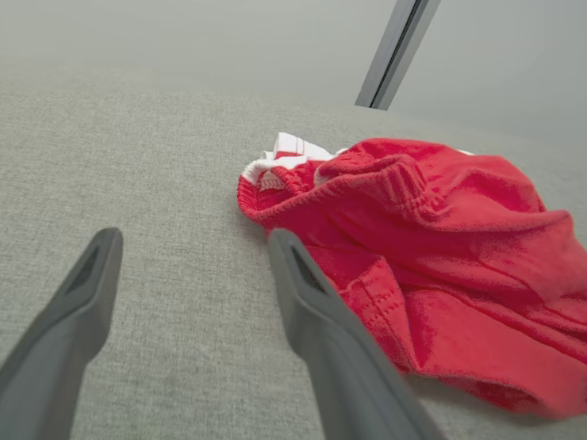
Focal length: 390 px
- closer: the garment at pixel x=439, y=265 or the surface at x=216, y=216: garment at pixel x=439, y=265
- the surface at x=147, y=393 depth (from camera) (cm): 13.7
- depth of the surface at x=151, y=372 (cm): 14.3
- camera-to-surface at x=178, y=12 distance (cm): 61.2
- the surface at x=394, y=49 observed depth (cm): 71.3
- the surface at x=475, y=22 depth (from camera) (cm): 69.2
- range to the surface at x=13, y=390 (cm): 5.5
